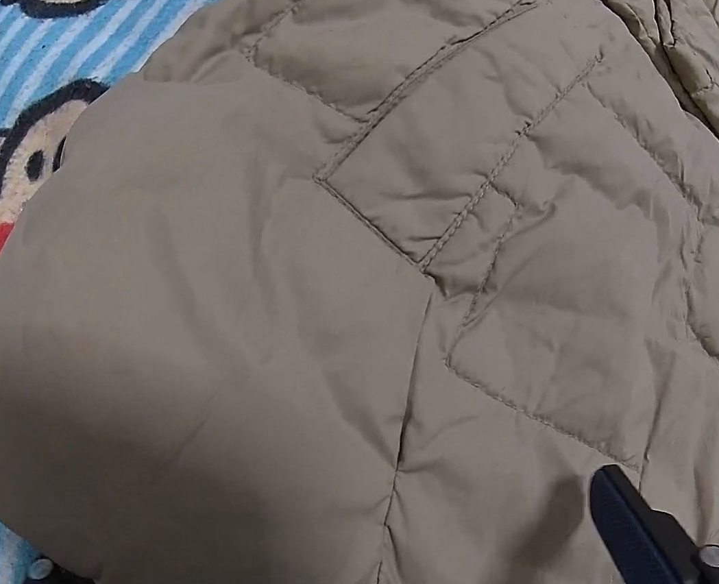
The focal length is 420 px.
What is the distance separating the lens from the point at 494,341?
110mm

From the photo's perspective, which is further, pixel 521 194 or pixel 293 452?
pixel 521 194

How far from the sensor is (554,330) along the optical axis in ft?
0.378

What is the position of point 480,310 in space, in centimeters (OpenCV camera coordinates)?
(3.3, 0.5, 11.1)

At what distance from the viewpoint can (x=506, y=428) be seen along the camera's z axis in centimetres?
10.5

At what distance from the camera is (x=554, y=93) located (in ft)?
0.423

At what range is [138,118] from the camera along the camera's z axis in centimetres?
8.5

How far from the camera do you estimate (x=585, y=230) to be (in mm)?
126

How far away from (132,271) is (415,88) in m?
0.090

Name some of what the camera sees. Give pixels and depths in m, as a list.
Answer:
- jacket (359, 294): 0.101 m

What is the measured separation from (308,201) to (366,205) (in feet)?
0.050

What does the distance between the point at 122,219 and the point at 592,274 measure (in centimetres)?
13.3

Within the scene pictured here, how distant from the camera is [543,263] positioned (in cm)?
11.8

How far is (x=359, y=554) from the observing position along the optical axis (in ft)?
0.269

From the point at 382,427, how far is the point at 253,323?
1.47 inches

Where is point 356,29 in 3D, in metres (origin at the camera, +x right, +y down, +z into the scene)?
(-0.004, -0.080, 0.112)

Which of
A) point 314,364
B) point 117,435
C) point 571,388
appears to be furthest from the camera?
point 571,388

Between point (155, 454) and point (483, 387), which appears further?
point (483, 387)
